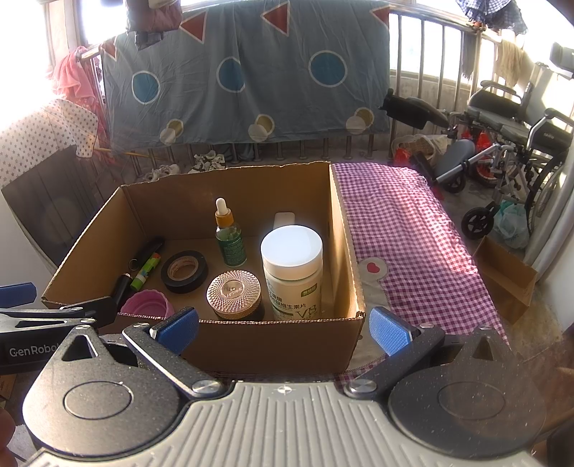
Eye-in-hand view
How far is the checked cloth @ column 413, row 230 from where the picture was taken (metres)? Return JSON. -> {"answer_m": 0.367}
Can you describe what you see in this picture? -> Your gripper is open in front of a cardboard box holding a dropper bottle, a white-capped container, rolls of tape and other small items, with a checked cloth beside it and hanging fabrics and a folded wheeled item on a balcony behind.
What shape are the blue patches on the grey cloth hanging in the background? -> Round, like circles
